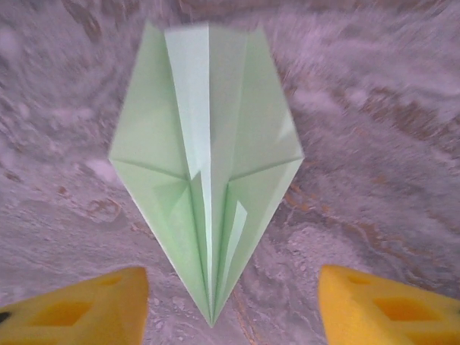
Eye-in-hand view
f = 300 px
Which way should I jog the tool to line it up with the thin pale green paper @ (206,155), left or right? Tell me briefly. Confirmed: left.
If the gripper moves 21 cm in the direction it points, is it still short of the thin pale green paper, or not? (yes/no) no
